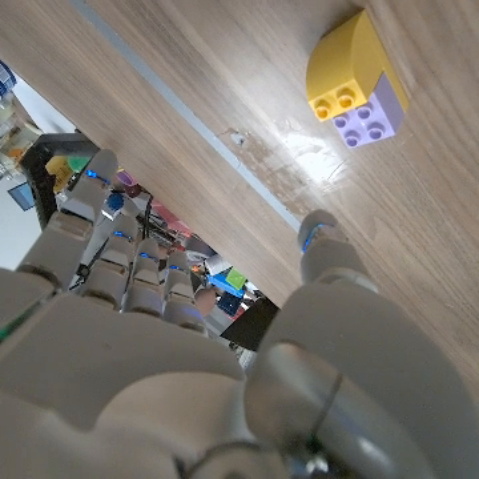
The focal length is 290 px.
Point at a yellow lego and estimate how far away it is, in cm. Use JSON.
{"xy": [347, 61], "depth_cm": 15.9}
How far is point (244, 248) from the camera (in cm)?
52.5
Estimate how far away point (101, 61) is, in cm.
33.1
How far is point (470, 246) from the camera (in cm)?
25.5
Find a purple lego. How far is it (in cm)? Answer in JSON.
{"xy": [369, 124], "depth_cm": 18.1}
